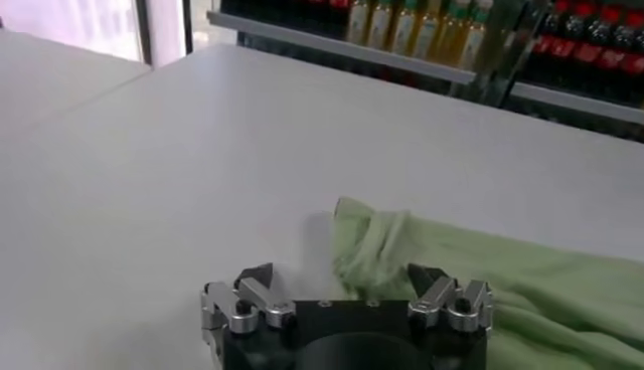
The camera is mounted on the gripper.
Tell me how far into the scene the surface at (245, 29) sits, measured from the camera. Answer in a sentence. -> The surface at (245, 29) sits 107.9 centimetres from the camera.
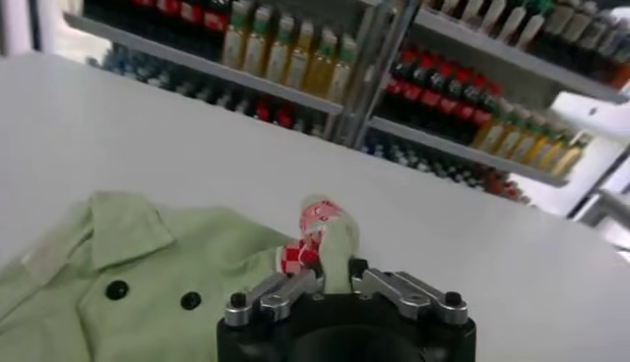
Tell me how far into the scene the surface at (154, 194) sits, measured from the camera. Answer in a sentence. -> The surface at (154, 194) sits 34.3 centimetres from the camera.
